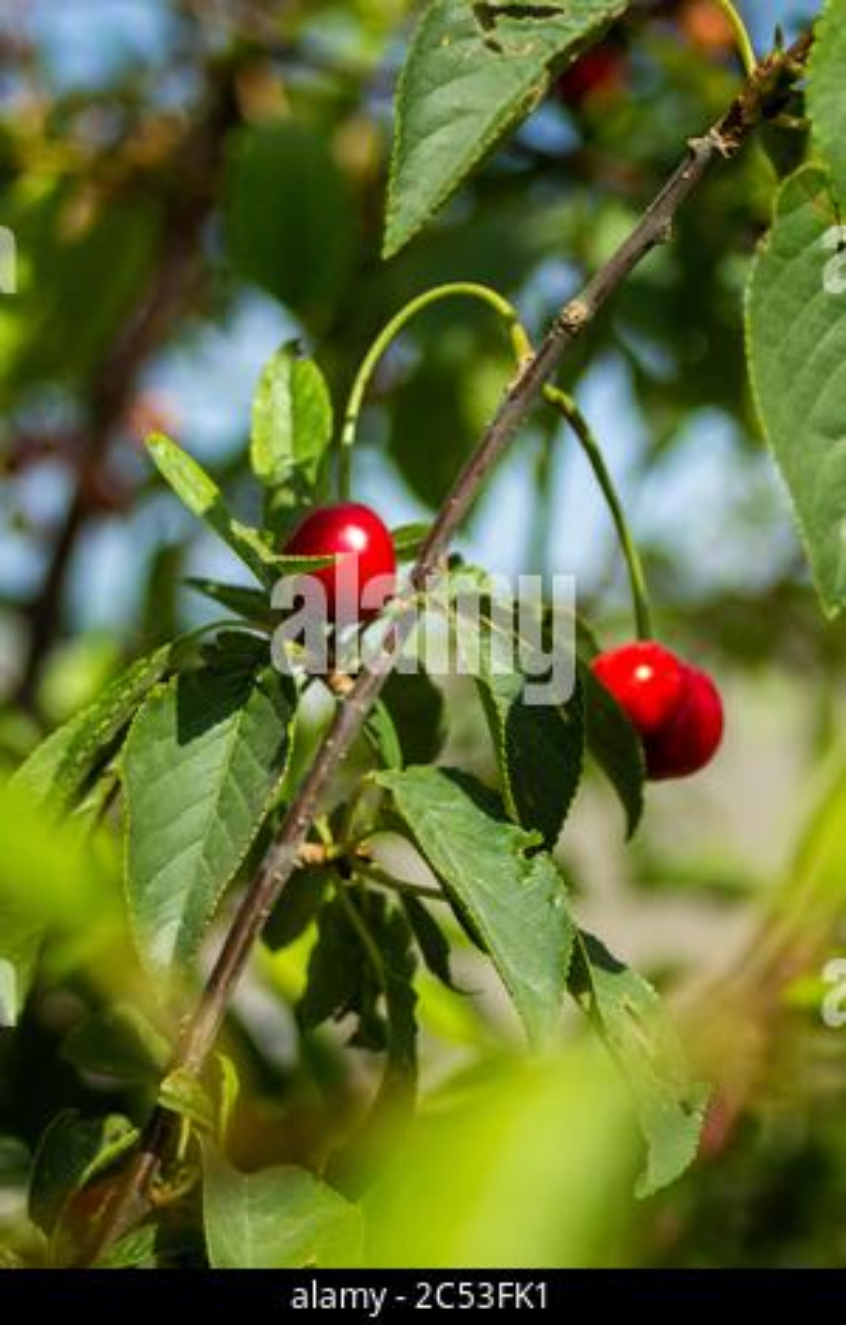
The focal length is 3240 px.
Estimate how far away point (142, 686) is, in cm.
53.4
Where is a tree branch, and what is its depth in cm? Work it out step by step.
Location: (424, 570)
Endpoints: (94, 1255), (805, 38)
Apparent size = √((805 - 94)² + (1255 - 38)²) = 1409 px
Actual size ≈ 23.2 cm
Depth = focal length · actual size / apparent size = 3240 · 23.2 / 1409 = 53.3 cm
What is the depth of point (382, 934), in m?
0.595
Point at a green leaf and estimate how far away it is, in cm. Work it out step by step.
Location: (198, 799)
Endpoints: (150, 965), (235, 675)
Apparent size = √((235 - 150)² + (965 - 675)²) = 302 px
Actual size ≈ 4.9 cm
Depth = focal length · actual size / apparent size = 3240 · 4.9 / 302 = 52.6 cm
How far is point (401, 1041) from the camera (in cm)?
57.3
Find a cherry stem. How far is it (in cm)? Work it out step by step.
Location: (610, 503)
Endpoints: (556, 387), (650, 638)
Apparent size = √((650 - 556)² + (638 - 387)²) = 268 px
Actual size ≈ 4.8 cm
Depth = focal length · actual size / apparent size = 3240 · 4.8 / 268 = 58.0 cm
